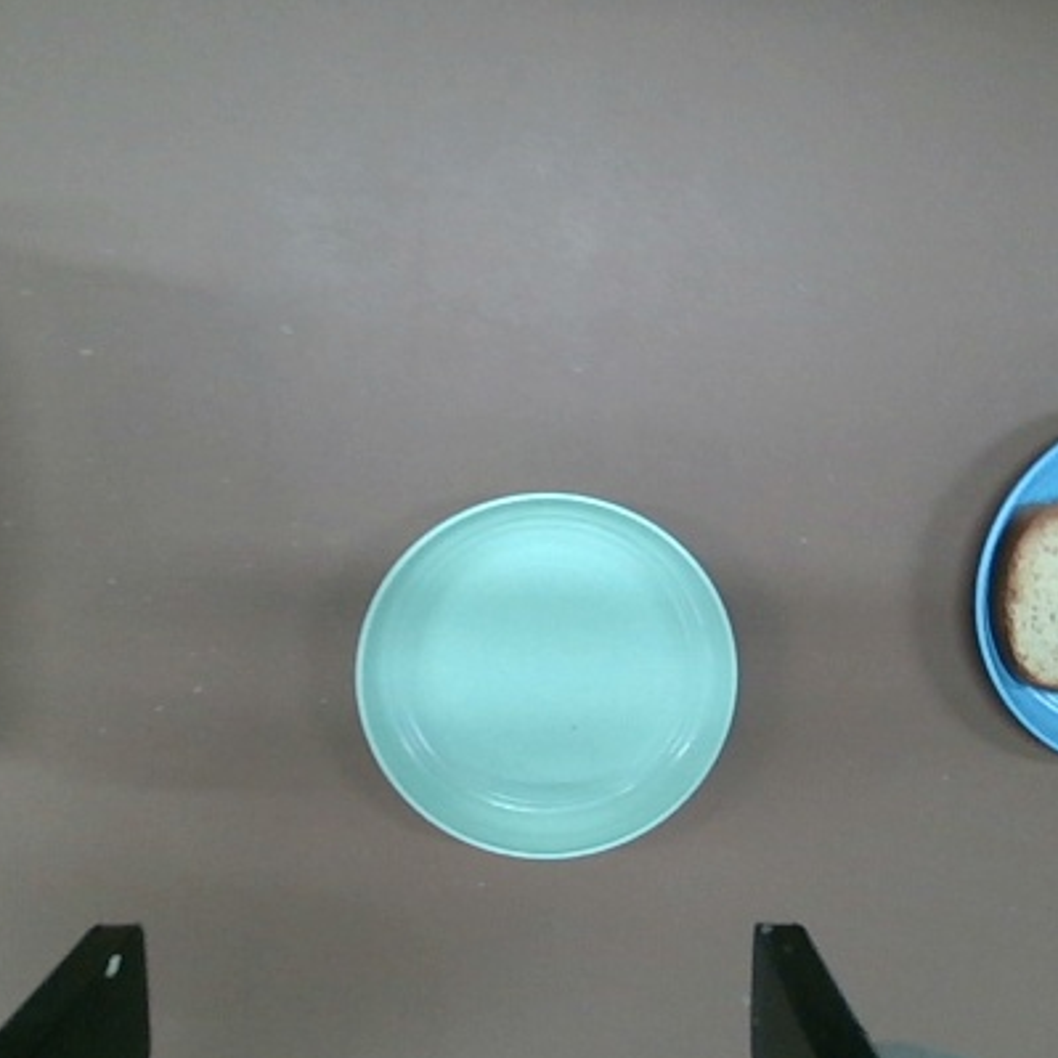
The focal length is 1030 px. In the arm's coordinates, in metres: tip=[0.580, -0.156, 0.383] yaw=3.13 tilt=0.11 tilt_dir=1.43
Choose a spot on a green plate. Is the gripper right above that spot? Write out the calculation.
Green plate: pixel (547, 664)
Spot straight below the gripper: (507, 534)
Gap right in the image ≈ 0.020 m
Gap up in the image ≈ -0.072 m
Image right, in the arm's axes = (cos(yaw), sin(yaw)) = (cos(3.13), sin(3.13)) = (-1.000, 0.012)
Image up, in the arm's axes = (-sin(yaw), cos(yaw)) = (-0.012, -1.000)
Move = gap right · image right + gap up · image up = 0.020 · (-1.000, 0.012) + (-0.072) · (-0.012, -1.000) = (-0.019, 0.072) m
New position = tip + move = (0.580, -0.156) + (-0.019, 0.072) = (0.561, -0.084) m
Length of the move = √((-0.019)² + 0.072²) = 0.074 m
Lined up (within 0.02 m)? 0.074 ≥ 0.02, so no
